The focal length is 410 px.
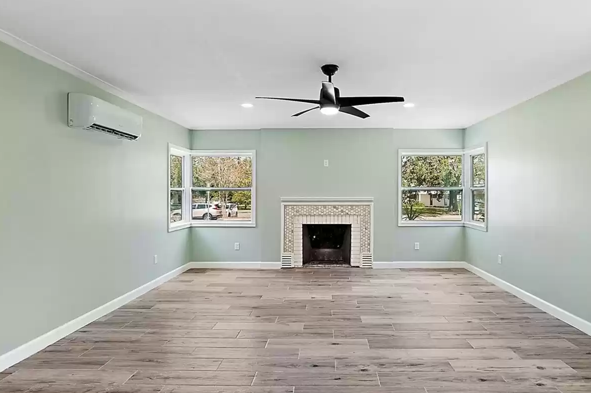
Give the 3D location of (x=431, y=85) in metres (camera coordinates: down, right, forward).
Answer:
(-1.17, 1.43, 4.19)

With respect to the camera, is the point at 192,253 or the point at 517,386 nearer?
the point at 517,386

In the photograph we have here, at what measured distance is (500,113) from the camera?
17.9 feet

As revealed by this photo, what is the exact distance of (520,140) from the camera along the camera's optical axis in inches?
191

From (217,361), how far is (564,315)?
336cm

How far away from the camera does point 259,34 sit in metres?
2.92

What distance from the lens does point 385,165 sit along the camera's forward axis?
6.89 metres

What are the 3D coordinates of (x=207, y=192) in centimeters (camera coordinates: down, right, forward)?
(-7, -154, 732)

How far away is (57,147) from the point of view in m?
3.71

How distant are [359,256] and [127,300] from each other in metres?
3.71

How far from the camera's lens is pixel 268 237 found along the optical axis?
7.11 meters

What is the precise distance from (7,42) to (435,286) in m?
5.26

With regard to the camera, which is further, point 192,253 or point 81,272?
point 192,253

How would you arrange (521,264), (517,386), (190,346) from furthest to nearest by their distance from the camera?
1. (521,264)
2. (190,346)
3. (517,386)

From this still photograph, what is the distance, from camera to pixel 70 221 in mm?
3884

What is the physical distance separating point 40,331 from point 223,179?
4.11 m

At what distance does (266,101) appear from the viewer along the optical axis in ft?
16.5

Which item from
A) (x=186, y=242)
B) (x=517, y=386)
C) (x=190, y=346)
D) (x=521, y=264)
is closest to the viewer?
(x=517, y=386)

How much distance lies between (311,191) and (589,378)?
4839 millimetres

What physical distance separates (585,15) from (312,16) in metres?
1.73

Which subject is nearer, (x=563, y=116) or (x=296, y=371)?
(x=296, y=371)

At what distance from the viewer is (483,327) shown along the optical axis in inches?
150

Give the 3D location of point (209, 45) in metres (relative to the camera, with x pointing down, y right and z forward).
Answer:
(-1.16, -0.65, 3.17)
